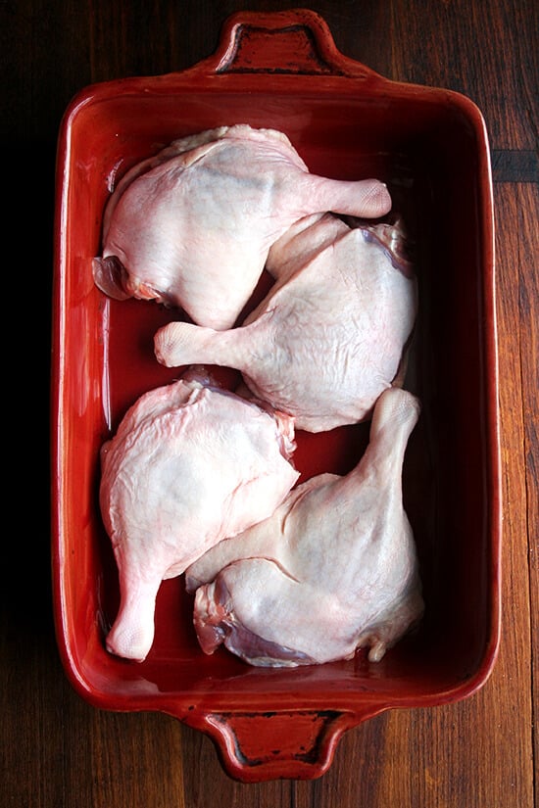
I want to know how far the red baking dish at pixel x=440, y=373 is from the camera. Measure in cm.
59 cm
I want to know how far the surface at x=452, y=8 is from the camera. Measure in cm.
61 cm
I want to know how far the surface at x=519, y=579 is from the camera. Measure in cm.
61 cm
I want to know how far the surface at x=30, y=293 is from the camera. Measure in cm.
59 cm
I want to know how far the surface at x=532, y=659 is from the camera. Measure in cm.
61 cm
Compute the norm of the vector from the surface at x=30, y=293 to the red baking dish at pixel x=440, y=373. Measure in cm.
22 cm
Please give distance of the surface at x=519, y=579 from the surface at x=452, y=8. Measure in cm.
31 cm
